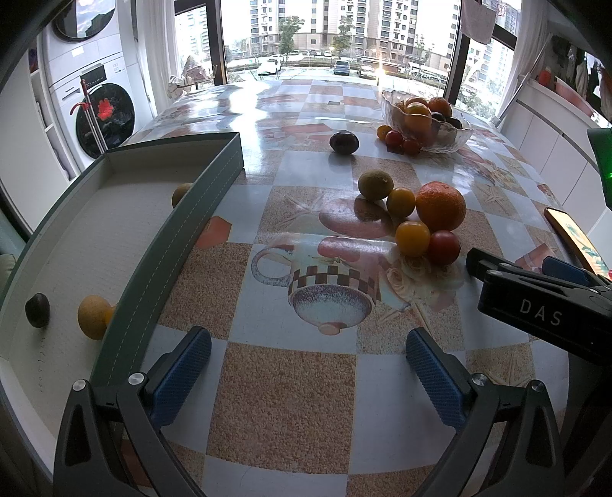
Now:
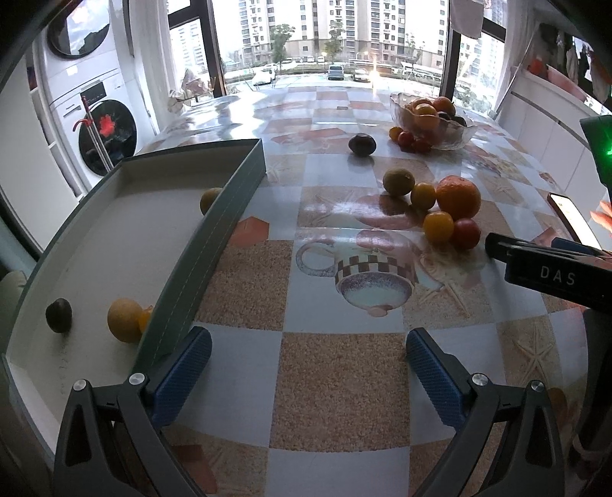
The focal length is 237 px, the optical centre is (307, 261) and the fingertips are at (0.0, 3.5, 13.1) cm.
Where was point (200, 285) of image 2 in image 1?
[164, 285]
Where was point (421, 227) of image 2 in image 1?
[393, 236]
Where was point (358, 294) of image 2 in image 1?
[310, 308]
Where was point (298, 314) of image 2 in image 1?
[245, 323]
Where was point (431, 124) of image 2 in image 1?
[423, 124]
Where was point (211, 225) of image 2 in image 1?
[178, 223]
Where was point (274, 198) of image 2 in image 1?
[242, 198]
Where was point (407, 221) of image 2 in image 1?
[380, 229]
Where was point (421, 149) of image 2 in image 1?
[410, 151]
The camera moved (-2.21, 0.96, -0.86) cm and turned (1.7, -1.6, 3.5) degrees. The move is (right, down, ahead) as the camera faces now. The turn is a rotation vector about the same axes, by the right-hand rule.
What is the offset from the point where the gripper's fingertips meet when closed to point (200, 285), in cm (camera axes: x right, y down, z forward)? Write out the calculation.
In image 1: (164, 285)
Lens distortion: too large to triangulate
Depth by eye ≈ 12.8 cm
Right of the camera ≈ -6.3 cm
Down from the camera ≈ 1.4 cm
From the fingertips = (right, down, depth) - fingertips = (-6.3, 1.4, 12.8) - (0.0, 3.5, 13.1) = (-6.3, -2.1, -0.3) cm
Would the fingertips close on that exact spot? no
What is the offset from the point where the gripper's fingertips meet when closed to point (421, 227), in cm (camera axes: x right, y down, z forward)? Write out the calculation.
In image 1: (393, 236)
Lens distortion: too large to triangulate
Depth by eye ≈ 16.1 cm
Right of the camera ≈ 8.5 cm
Down from the camera ≈ -2.6 cm
From the fingertips = (right, down, depth) - fingertips = (8.5, -2.6, 16.1) - (0.0, 3.5, 13.1) = (8.5, -6.1, 3.0) cm
Would the fingertips close on that exact spot? no
